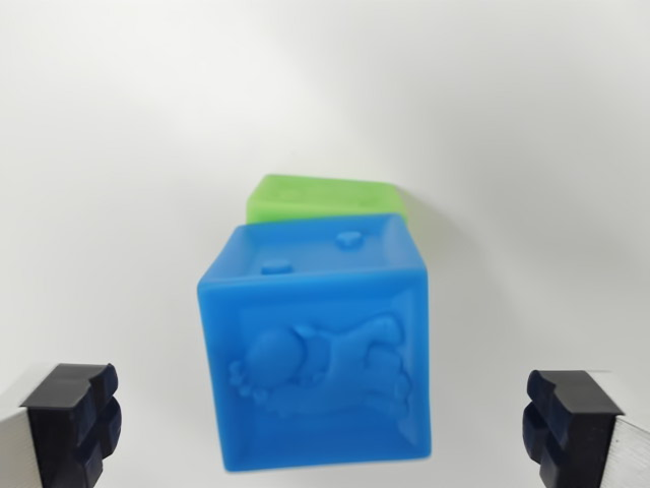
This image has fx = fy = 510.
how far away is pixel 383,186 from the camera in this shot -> 20.8 cm or so.
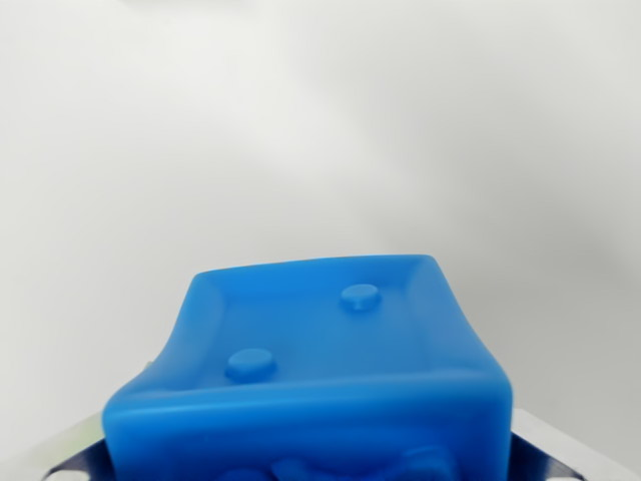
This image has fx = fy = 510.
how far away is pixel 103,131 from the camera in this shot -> 24.7 cm or so.
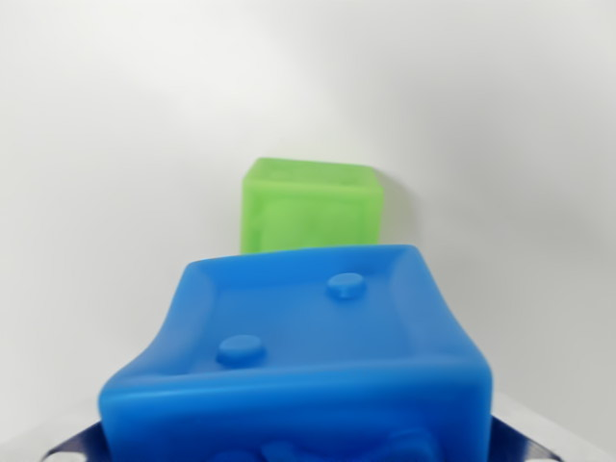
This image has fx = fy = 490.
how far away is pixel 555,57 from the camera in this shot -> 21.6 cm or so.
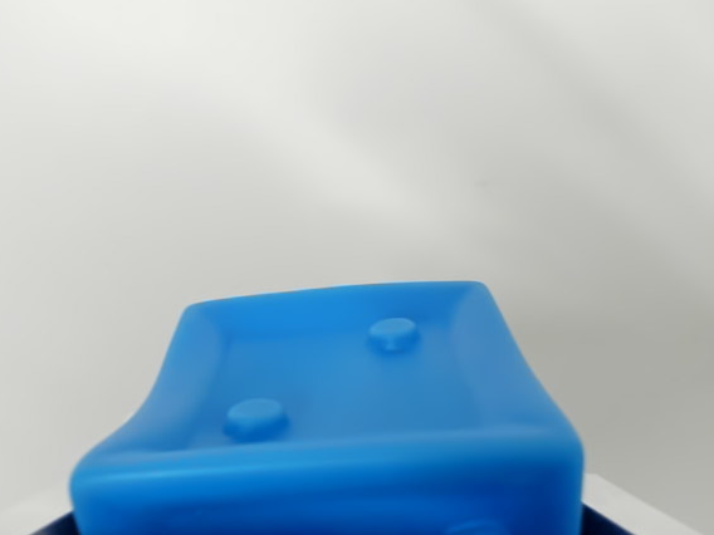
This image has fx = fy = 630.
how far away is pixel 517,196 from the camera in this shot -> 21.6 cm or so.
